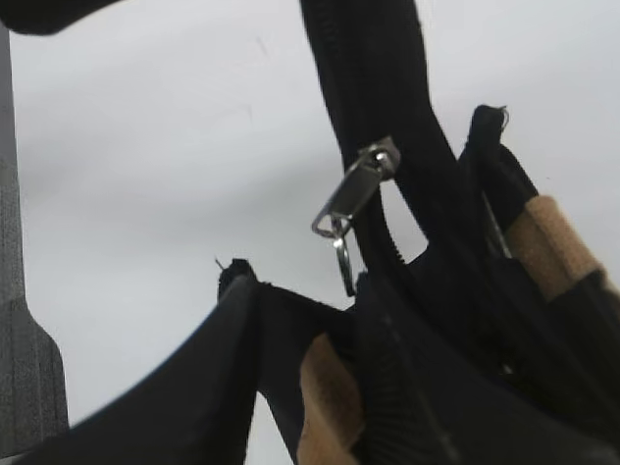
> Estimate the distance between the camera and pixel (521, 270). Measure in cm.
about 14.0 cm
> Tell me the distance between the camera and pixel (261, 67). Measure in cm.
about 44.1 cm
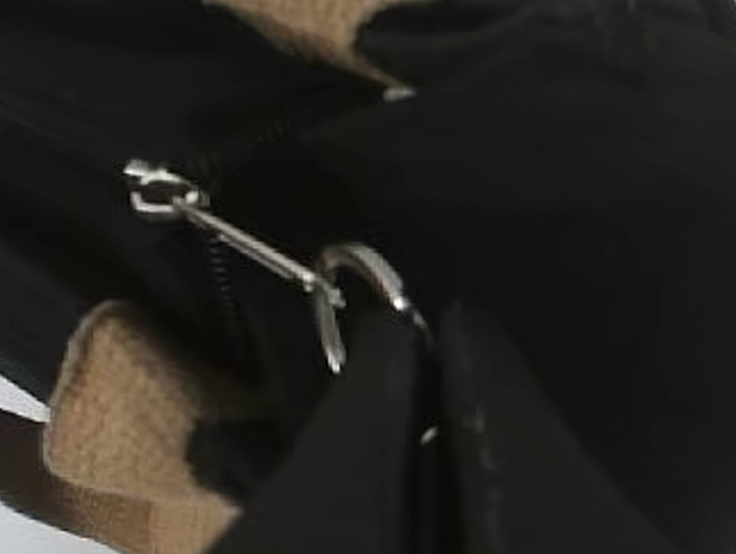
> Estimate the distance between the camera and pixel (411, 406). Measure in cm.
about 9.9 cm
> Tell me the distance between the camera and pixel (481, 370). Measure in cm.
about 10.4 cm
